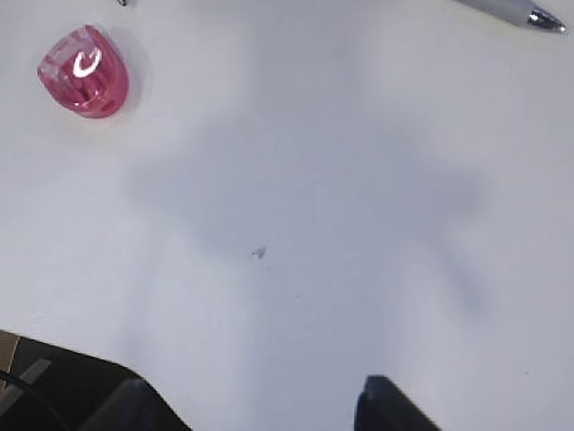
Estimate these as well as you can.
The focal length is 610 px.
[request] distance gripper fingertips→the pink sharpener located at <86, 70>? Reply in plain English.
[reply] 8.9 inches in a straight line.
